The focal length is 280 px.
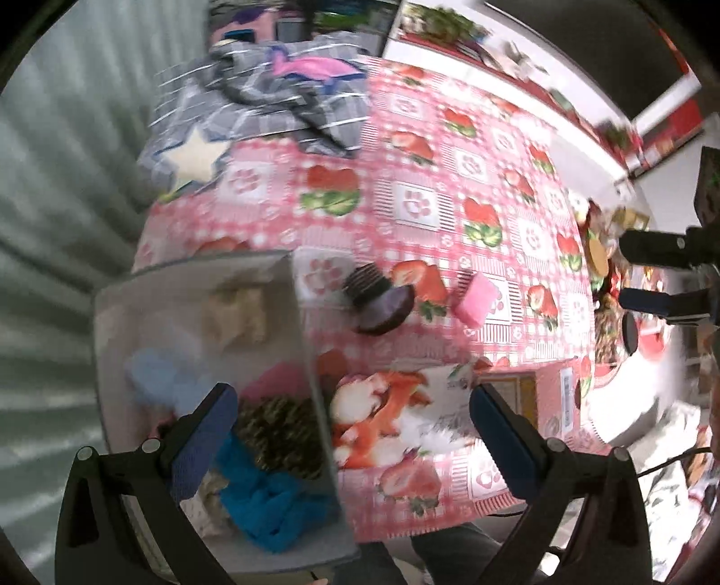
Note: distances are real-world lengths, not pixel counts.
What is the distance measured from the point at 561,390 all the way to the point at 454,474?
191 mm

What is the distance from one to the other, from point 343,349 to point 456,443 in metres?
0.161

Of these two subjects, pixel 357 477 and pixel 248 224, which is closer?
pixel 357 477

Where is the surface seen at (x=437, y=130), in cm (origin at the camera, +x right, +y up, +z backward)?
(16.0, 33.6, -42.9)

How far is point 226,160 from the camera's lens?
0.319m

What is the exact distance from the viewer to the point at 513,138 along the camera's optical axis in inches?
19.01

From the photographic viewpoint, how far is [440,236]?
1.217 feet

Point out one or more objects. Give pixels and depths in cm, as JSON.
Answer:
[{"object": "printed carton", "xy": [450, 405], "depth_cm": 25.2}, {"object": "white star", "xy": [196, 158], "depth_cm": 29.8}, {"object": "grey open box", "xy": [279, 324], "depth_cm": 29.6}, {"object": "dark purple knit hat", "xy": [378, 297], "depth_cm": 28.2}]

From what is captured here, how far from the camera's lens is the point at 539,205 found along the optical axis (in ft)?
1.470

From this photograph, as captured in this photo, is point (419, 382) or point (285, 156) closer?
point (419, 382)

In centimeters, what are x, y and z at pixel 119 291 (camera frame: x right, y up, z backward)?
(-22.1, 1.5, -19.3)

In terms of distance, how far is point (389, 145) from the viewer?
394 mm

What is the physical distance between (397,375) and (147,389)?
0.830ft

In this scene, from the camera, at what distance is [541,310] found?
0.387m

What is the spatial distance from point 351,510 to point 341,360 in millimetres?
186

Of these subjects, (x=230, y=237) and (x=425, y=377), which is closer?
(x=425, y=377)

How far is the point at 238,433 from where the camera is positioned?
0.718 ft

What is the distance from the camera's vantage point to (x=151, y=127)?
0.297 metres
